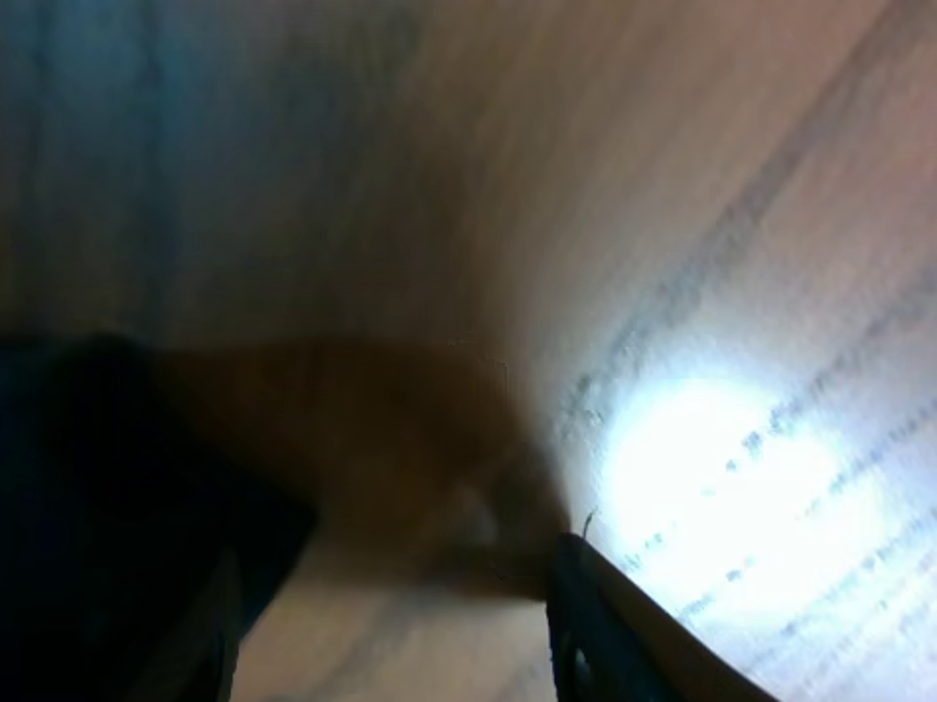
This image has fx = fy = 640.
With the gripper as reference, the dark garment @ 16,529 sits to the left.
